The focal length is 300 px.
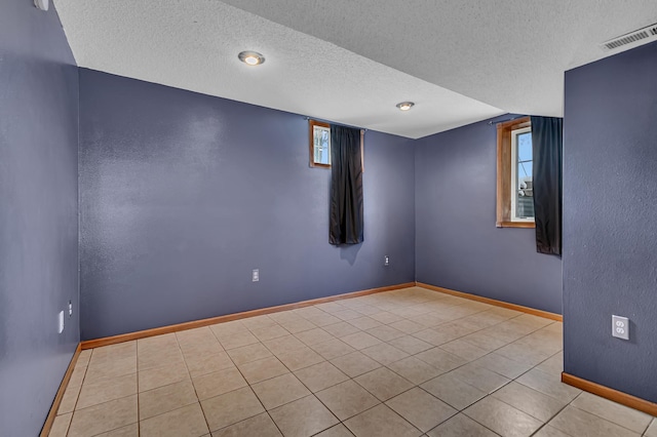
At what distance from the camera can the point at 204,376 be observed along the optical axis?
85.3 inches

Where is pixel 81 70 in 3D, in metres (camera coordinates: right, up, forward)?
(-2.18, 1.31, 2.64)

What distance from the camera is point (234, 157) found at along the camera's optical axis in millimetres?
3389

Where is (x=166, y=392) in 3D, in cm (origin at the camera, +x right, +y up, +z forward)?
(-107, -115, 198)

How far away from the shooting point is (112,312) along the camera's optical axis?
2729mm

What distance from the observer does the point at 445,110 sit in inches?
144

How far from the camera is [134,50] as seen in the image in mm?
2359

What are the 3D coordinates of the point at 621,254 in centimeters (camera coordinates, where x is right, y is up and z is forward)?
(182, -23, 186)

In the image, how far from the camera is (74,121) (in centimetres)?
247

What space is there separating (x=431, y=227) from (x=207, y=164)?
3.40 metres

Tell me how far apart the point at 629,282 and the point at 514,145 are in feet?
8.05

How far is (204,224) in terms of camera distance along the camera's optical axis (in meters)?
3.20

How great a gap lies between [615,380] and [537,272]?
1816mm

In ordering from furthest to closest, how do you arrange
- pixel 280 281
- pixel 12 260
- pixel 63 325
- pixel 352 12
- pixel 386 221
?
pixel 386 221 → pixel 280 281 → pixel 63 325 → pixel 352 12 → pixel 12 260

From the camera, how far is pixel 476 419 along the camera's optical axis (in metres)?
1.69

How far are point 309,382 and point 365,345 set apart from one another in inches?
30.2

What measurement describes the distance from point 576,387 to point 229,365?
2.46 meters

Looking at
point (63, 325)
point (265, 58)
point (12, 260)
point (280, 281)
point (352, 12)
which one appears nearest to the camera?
point (12, 260)

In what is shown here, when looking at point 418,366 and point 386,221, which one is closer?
point 418,366

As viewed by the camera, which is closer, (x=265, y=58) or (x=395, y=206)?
(x=265, y=58)

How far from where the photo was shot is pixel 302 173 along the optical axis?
3885 mm

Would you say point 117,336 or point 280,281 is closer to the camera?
point 117,336

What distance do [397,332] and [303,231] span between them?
5.50 ft
